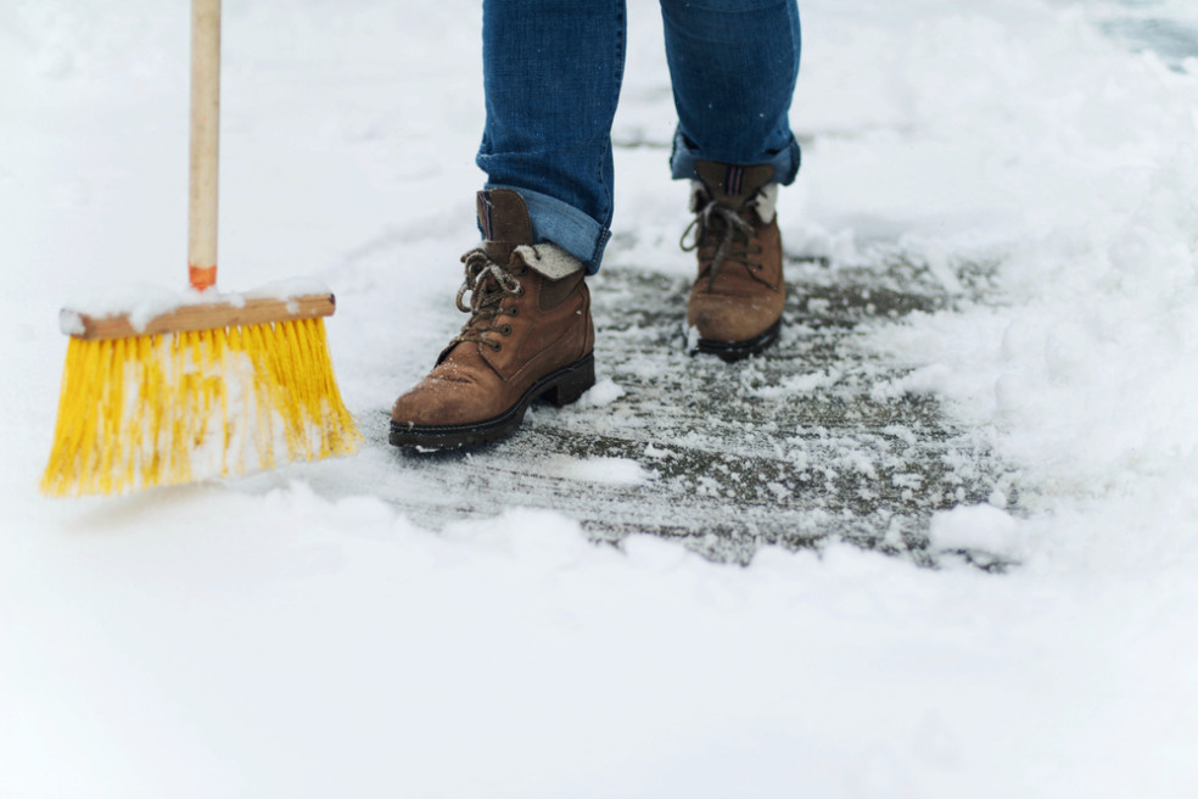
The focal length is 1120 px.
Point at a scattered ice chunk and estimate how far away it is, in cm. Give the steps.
Location: (977, 531)
Edge pixels: (931, 526), (1024, 537)
Apparent size = sqrt((1024 - 931)^2 + (537 - 526)^2) = 94 px
Physical size ≈ 8.4 cm
Depth = focal length * physical size / apparent size = 1120 * 8.4 / 94 = 100.1 cm
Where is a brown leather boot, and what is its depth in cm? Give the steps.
Location: (503, 339)
Edge pixels: (452, 446), (547, 246)
Apparent size = sqrt((547 - 452)^2 + (446 - 246)^2) = 221 px
Physical size ≈ 24.1 cm
Depth = focal length * physical size / apparent size = 1120 * 24.1 / 221 = 122.1 cm
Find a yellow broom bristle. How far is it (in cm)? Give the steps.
Location: (195, 408)
Edge pixels: (56, 430), (336, 386)
Apparent size = sqrt((336 - 56)^2 + (430 - 386)^2) = 283 px
Physical size ≈ 24.9 cm
Depth = focal length * physical size / apparent size = 1120 * 24.9 / 283 = 98.5 cm
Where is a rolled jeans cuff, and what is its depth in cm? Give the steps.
Location: (776, 160)
Edge pixels: (670, 158), (799, 162)
Apparent size = sqrt((799 - 670)^2 + (162 - 158)^2) = 129 px
Physical size ≈ 17.3 cm
Depth = focal length * physical size / apparent size = 1120 * 17.3 / 129 = 150.2 cm
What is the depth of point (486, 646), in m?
0.856
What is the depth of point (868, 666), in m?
0.852
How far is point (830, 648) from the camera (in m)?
0.869
